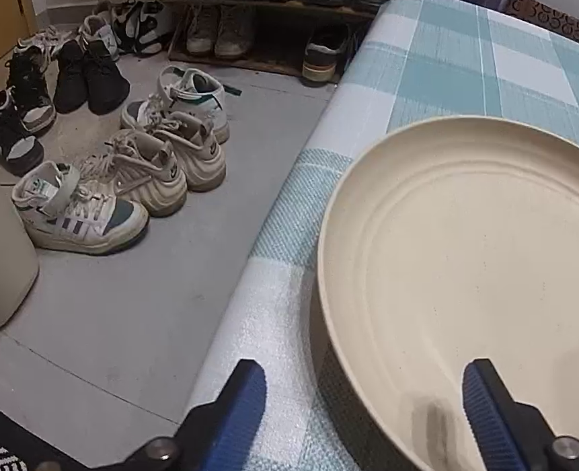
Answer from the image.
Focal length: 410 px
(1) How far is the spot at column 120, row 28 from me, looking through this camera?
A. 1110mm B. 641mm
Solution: A
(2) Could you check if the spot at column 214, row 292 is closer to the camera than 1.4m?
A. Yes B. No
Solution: A
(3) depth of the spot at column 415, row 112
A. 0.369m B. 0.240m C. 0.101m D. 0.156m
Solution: B
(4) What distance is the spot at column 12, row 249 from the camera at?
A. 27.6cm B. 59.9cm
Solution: B
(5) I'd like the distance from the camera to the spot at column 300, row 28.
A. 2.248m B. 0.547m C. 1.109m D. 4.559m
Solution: C
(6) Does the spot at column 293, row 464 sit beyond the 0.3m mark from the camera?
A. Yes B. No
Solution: B
